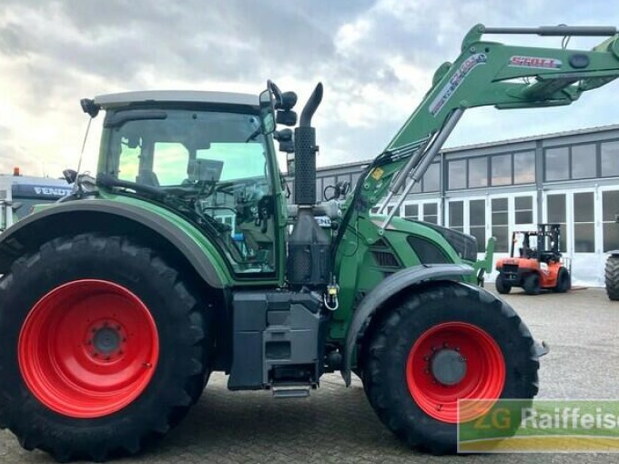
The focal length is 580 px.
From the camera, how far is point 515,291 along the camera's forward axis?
19146 millimetres

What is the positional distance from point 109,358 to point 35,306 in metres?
0.63

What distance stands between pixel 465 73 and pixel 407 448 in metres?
3.05

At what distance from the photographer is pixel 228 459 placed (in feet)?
13.1

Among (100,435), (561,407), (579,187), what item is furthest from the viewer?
(579,187)

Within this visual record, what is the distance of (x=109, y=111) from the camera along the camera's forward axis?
4.52 meters

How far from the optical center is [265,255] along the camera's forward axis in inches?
177

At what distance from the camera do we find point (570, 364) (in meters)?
7.23

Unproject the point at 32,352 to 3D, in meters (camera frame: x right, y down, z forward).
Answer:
(-1.93, 0.84, 4.07)

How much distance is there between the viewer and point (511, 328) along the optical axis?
416 cm

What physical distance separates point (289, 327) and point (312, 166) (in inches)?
48.8

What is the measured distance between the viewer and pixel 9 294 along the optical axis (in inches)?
156

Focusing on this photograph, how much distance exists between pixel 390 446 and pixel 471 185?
22.4 meters

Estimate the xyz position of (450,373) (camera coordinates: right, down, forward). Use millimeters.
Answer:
(1038, 1045, 4226)

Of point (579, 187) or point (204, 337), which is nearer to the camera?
point (204, 337)

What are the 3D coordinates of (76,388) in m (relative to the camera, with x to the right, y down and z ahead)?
(-1.66, 1.12, 4.14)

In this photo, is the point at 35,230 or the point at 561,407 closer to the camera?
the point at 35,230

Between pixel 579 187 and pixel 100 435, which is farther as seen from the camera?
pixel 579 187

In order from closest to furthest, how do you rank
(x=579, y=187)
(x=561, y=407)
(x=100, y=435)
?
1. (x=100, y=435)
2. (x=561, y=407)
3. (x=579, y=187)

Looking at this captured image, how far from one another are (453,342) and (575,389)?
2.48 meters

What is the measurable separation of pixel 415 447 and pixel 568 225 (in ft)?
66.3

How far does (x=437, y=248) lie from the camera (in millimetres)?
4836

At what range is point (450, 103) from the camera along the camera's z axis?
4.83 metres
